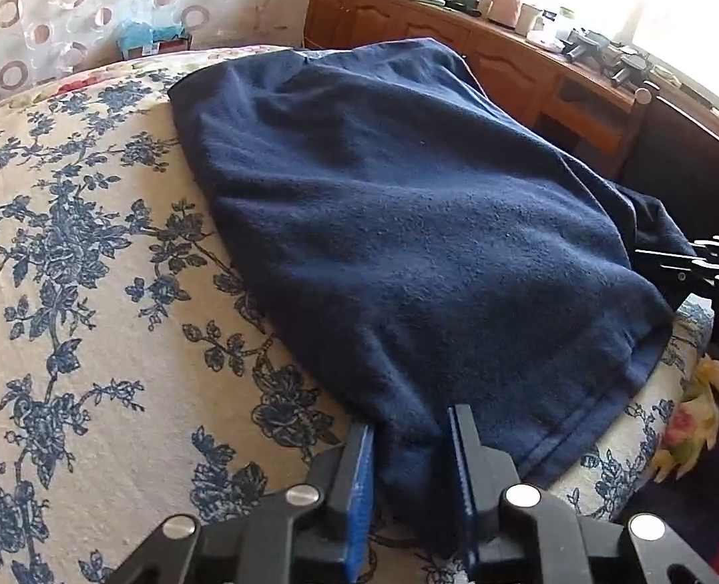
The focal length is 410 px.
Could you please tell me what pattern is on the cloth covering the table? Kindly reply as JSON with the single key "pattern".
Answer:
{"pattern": "floral"}
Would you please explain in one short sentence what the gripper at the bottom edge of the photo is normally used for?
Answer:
It is normally used for grasping and holding objects.
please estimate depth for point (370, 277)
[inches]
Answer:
Point (370, 277) sits about 5.5 inches away.
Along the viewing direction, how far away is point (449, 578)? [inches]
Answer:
Maybe 3.7 inches.
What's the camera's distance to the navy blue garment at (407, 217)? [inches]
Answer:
The navy blue garment at (407, 217) sits about 6.4 inches away.
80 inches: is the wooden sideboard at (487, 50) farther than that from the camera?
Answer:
No.
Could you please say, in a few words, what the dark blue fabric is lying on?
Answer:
On the cloth-covered table.
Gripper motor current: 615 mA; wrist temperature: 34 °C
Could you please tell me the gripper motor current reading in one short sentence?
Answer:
The gripper motor current is 615 mA.
